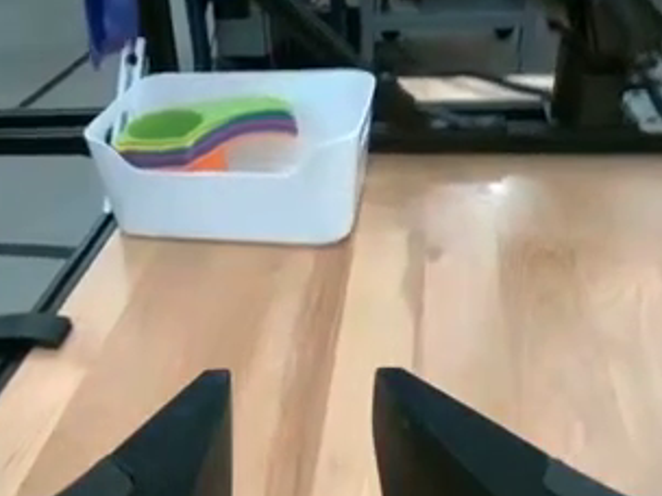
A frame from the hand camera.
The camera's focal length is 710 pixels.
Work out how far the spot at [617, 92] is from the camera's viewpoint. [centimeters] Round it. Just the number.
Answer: 57
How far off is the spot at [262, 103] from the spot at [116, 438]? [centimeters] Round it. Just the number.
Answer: 28
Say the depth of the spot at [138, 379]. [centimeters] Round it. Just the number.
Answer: 37
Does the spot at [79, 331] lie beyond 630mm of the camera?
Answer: no
